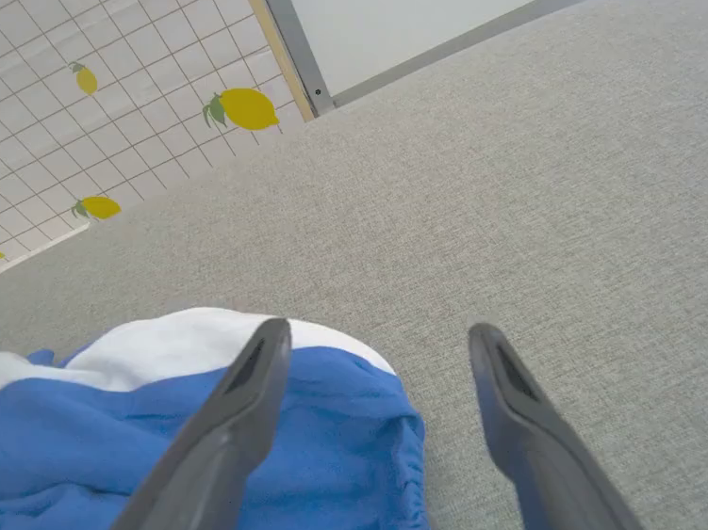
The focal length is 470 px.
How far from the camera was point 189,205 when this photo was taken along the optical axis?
35.0 cm

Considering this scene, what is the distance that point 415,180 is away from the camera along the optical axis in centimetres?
27.1

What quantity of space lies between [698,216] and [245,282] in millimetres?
216

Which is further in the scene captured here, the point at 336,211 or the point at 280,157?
the point at 280,157

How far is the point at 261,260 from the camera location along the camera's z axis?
266 mm

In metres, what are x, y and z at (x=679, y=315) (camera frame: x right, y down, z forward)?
(0.121, 0.019, 0.168)

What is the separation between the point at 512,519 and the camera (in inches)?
5.60

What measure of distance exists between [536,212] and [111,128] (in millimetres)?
789

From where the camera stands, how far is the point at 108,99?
2.541 feet

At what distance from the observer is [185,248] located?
0.305m

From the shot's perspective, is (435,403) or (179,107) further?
(179,107)

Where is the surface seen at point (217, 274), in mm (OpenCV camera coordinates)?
(-78, 6, 272)

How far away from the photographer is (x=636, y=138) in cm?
24.0

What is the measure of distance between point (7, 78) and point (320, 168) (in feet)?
2.228

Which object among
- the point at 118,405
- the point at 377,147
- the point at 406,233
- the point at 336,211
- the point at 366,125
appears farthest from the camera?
the point at 366,125

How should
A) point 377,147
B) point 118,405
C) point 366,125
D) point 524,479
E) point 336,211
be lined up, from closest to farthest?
point 524,479 → point 118,405 → point 336,211 → point 377,147 → point 366,125

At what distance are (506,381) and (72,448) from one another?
14.3 cm

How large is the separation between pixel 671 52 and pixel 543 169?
131 millimetres

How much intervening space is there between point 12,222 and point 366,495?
0.965m

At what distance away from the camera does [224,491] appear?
0.229 feet

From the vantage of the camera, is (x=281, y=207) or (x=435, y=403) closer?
(x=435, y=403)

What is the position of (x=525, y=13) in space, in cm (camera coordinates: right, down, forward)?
(38.0, -55.6, 104.7)

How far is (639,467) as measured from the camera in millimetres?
140
